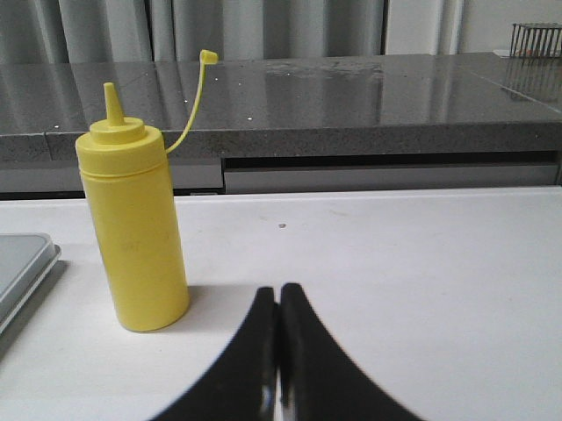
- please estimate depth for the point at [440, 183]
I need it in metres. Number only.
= 0.61
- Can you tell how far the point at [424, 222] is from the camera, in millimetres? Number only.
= 520
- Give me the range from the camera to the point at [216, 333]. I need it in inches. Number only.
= 14
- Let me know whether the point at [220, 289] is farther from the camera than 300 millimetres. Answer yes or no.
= Yes.
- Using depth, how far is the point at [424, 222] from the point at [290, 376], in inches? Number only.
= 19
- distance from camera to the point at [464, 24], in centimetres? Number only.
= 108
